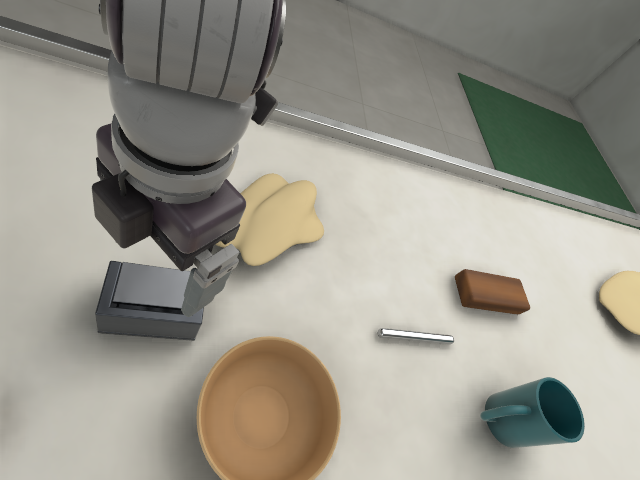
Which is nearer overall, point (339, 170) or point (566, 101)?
point (339, 170)

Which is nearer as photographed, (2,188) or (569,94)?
(2,188)

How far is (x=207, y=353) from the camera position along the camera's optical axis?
442 millimetres

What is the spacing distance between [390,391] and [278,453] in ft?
0.56

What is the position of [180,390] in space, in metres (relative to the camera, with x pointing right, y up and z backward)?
(-0.149, -0.161, -0.412)

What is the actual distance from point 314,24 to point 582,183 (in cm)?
228.1

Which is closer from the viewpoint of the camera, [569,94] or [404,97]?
[404,97]

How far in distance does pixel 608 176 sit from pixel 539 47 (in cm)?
123.5

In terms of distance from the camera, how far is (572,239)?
2.922 ft

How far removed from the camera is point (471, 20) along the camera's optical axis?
3.07 meters

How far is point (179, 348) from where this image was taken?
433mm

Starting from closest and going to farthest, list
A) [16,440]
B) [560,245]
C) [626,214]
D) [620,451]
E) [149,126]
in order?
[149,126] → [16,440] → [620,451] → [560,245] → [626,214]

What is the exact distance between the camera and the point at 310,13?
2.63m

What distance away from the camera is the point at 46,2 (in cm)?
172.4

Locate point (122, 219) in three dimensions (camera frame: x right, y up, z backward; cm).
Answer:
(-11.5, 1.2, -22.4)

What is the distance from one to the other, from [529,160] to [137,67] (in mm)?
3080

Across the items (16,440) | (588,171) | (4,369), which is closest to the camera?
(16,440)

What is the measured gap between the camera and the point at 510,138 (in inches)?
110.96

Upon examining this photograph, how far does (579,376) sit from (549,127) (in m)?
3.16

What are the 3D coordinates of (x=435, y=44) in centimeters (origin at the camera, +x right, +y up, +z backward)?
(96.1, 162.7, -320.6)

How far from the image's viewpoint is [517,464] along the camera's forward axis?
1.729ft

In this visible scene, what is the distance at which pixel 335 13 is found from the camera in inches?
109.51

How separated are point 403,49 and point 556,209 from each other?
241.0 centimetres
